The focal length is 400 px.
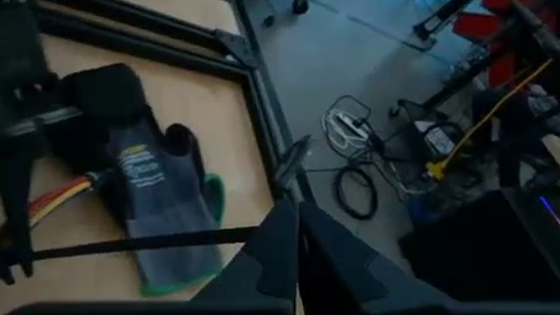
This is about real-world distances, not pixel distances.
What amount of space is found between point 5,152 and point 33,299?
5.78 inches

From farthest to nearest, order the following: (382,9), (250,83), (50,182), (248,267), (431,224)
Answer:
1. (382,9)
2. (431,224)
3. (250,83)
4. (50,182)
5. (248,267)

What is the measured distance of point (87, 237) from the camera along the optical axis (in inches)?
13.31

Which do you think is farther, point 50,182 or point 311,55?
point 311,55

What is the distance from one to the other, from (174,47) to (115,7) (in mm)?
84

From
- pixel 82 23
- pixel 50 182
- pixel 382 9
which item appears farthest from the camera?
pixel 382 9

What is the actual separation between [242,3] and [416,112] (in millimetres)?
1392

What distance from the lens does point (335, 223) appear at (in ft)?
0.289

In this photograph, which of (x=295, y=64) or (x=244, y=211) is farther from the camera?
(x=295, y=64)

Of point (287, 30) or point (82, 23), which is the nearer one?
point (82, 23)

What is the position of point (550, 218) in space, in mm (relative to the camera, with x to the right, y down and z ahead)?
(1239, 280, 1885)

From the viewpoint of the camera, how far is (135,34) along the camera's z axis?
47.4 cm

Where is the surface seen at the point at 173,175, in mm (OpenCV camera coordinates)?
(-104, 18, 385)

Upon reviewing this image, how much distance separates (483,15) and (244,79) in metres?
3.483

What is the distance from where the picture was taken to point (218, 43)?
0.562 metres

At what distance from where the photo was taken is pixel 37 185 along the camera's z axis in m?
0.331

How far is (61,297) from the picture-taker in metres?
0.303

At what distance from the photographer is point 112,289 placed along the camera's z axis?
330mm

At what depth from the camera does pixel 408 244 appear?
79.73 inches

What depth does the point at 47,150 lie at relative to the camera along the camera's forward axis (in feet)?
0.690

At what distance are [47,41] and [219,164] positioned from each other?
0.232 meters

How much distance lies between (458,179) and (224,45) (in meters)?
2.314

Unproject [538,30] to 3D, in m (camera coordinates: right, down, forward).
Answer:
(1.467, -0.726, 2.304)
